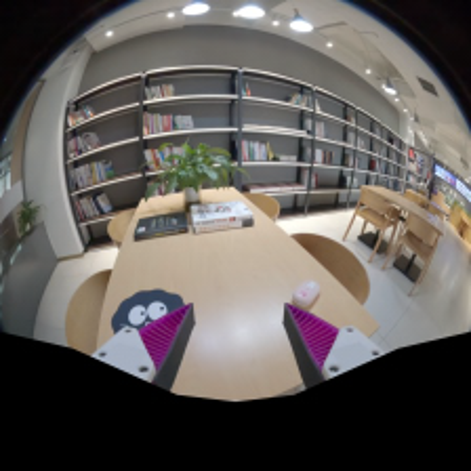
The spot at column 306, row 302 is 26 millimeters above the work surface.
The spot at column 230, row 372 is 0 millimeters above the work surface.
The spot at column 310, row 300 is 25 millimeters above the work surface.
